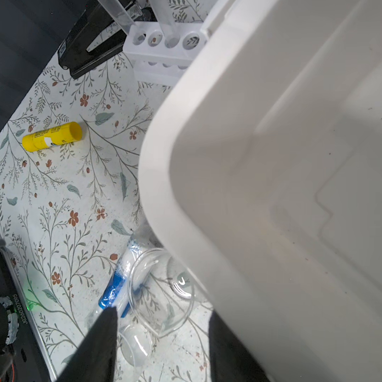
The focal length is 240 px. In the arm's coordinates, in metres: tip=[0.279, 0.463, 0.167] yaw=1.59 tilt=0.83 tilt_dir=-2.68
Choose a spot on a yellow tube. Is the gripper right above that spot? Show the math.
Yellow tube: at (52, 136)
Spot straight below the gripper: (228, 280)
Gap right in the image ≈ -0.227 m
Gap up in the image ≈ 0.173 m
Image right, in the arm's axes = (cos(yaw), sin(yaw)) = (cos(1.59), sin(1.59)) = (-0.019, 1.000)
Image up, in the arm's axes = (-sin(yaw), cos(yaw)) = (-1.000, -0.019)
Move = gap right × image right + gap up × image up = -0.227 × (-0.019, 1.000) + 0.173 × (-1.000, -0.019) = (-0.169, -0.230) m
Goal = tip + move = (0.279, 0.463) + (-0.169, -0.230) = (0.110, 0.233) m
Length of the move = √((-0.169)² + (-0.230)²) = 0.285 m
Lined up (within 0.02 m)? 0.285 ≥ 0.02, so no
